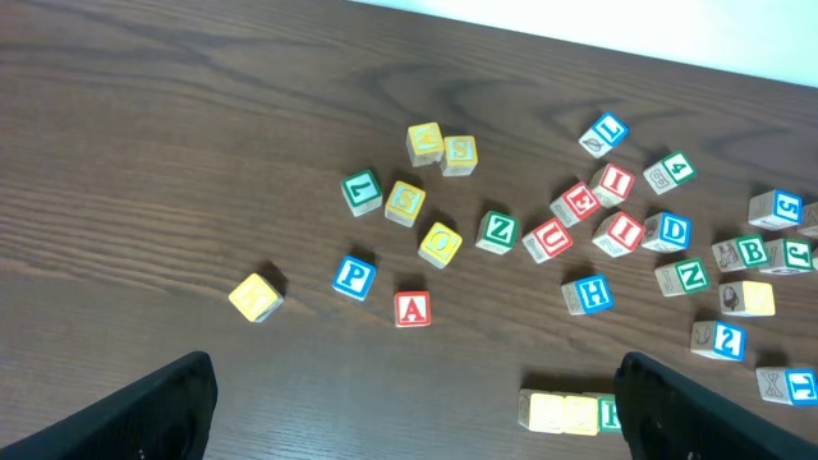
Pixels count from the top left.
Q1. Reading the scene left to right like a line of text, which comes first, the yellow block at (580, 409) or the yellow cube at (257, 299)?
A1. the yellow cube

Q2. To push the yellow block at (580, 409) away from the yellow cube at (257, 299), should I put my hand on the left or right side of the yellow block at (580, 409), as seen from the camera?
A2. left

